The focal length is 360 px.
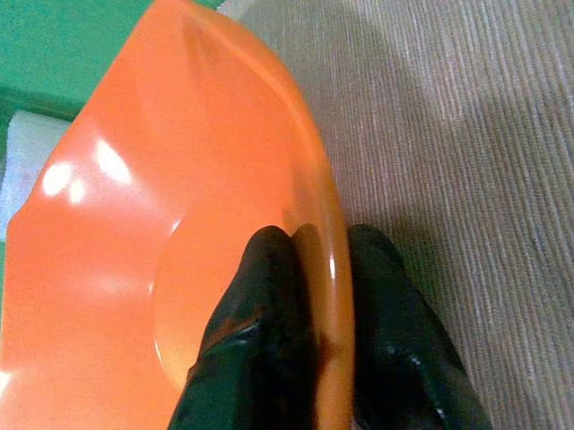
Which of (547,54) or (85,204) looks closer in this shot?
(547,54)

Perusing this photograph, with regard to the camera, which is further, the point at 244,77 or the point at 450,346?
the point at 244,77

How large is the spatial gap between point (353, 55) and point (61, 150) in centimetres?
15.6

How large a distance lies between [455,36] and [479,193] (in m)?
0.044

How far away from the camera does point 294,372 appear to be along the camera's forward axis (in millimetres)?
61

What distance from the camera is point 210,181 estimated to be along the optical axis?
0.479 feet

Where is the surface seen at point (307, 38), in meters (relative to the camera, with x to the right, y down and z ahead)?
(0.008, -0.069, 0.145)

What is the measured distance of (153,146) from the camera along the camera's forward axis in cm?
16.4

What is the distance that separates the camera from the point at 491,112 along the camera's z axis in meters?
0.089

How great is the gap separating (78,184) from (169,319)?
86 millimetres

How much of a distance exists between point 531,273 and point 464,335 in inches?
0.80

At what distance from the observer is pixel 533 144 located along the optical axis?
81mm

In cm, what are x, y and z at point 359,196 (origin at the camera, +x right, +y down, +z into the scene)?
(2.2, -0.5, 11.2)

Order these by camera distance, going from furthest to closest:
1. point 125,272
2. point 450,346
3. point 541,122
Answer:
point 125,272 > point 541,122 > point 450,346

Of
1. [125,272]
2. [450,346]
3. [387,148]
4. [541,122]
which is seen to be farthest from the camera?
[125,272]

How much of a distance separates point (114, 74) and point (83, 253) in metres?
0.092

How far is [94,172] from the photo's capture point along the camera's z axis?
0.185 meters

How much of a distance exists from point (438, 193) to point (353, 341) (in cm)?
5.0

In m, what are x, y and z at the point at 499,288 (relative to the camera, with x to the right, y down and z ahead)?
(0.047, 0.017, 0.081)

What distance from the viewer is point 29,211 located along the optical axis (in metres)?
0.196

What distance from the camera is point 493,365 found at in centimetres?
7.9

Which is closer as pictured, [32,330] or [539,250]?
[539,250]

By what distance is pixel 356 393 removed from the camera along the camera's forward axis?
63 mm
